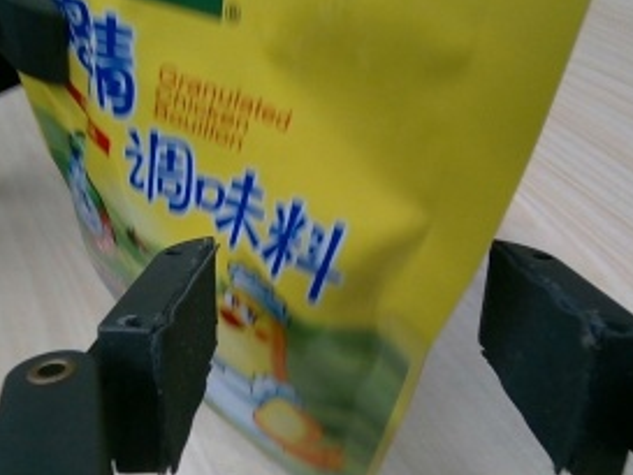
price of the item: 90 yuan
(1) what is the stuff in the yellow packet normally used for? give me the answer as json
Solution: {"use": "seasoning food"}
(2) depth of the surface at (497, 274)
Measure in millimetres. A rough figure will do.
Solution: The surface at (497, 274) sits about 96 millimetres away.
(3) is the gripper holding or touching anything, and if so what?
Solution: can't tell, but a yellow packet is between its jaws
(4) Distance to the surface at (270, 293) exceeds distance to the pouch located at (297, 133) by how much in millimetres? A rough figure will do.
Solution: Just about 25 millimetres.
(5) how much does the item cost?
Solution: 90 yuan
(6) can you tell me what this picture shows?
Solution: a yellow packet of granulated chicken bouillon with blue chinese writing and a cartoon chick sits between dark gripper jaws, above a pale wood-look surface.
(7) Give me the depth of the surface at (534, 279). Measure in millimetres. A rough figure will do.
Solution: About 85 millimetres.
